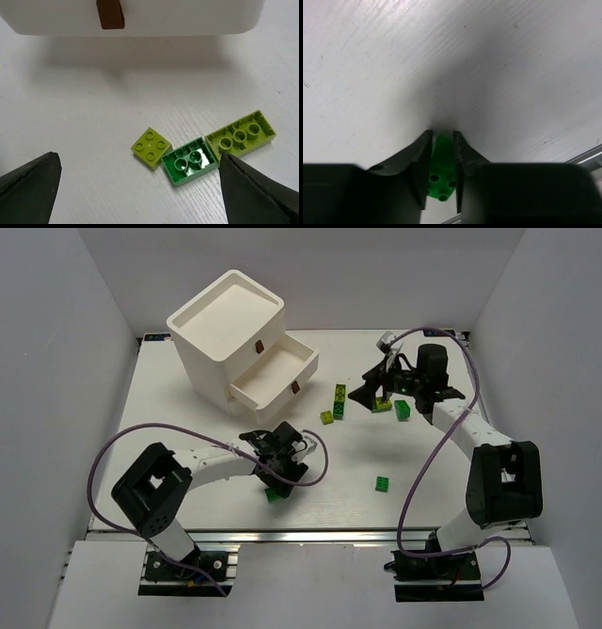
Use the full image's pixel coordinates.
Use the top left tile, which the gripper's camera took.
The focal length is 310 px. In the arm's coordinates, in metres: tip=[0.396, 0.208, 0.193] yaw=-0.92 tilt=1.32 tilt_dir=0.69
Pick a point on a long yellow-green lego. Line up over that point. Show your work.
Long yellow-green lego: pixel (242, 134)
Spot straight below the gripper: (167, 215)
Gap right in the image ≈ 0.079 m
Gap up in the image ≈ 0.077 m
Image right, in the arm's axes = (cos(yaw), sin(yaw)) = (cos(-0.92), sin(-0.92)) = (0.606, -0.796)
Image up, in the arm's axes = (-sin(yaw), cos(yaw)) = (0.796, 0.606)
Move = gap right × image right + gap up × image up = 0.079 × (0.606, -0.796) + 0.077 × (0.796, 0.606) = (0.109, -0.016) m
New position = tip + move = (0.396, 0.208) + (0.109, -0.016) = (0.505, 0.192) m
Length of the move = √(0.109² + (-0.016)²) = 0.110 m
Lined up before the move (within 0.02 m)? 0.110 ≥ 0.02, so no
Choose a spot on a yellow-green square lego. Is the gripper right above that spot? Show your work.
Yellow-green square lego: pixel (152, 148)
Spot straight below the gripper: (167, 215)
Gap right in the image ≈ -0.013 m
Gap up in the image ≈ 0.065 m
Image right, in the arm's axes = (cos(yaw), sin(yaw)) = (cos(-0.92), sin(-0.92)) = (0.606, -0.796)
Image up, in the arm's axes = (-sin(yaw), cos(yaw)) = (0.796, 0.606)
Move = gap right × image right + gap up × image up = -0.013 × (0.606, -0.796) + 0.065 × (0.796, 0.606) = (0.044, 0.050) m
New position = tip + move = (0.396, 0.208) + (0.044, 0.050) = (0.440, 0.258) m
Length of the move = √(0.044² + 0.050²) = 0.067 m
Lined up (within 0.02 m)? 0.067 ≥ 0.02, so no
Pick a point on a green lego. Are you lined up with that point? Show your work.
Green lego: pixel (191, 161)
Spot straight below the gripper: (167, 215)
Gap right in the image ≈ 0.026 m
Gap up in the image ≈ 0.049 m
Image right, in the arm's axes = (cos(yaw), sin(yaw)) = (cos(-0.92), sin(-0.92)) = (0.606, -0.796)
Image up, in the arm's axes = (-sin(yaw), cos(yaw)) = (0.796, 0.606)
Move = gap right × image right + gap up × image up = 0.026 × (0.606, -0.796) + 0.049 × (0.796, 0.606) = (0.055, 0.009) m
New position = tip + move = (0.396, 0.208) + (0.055, 0.009) = (0.451, 0.217) m
Length of the move = √(0.055² + 0.009²) = 0.056 m
Lined up (within 0.02 m)? 0.056 ≥ 0.02, so no
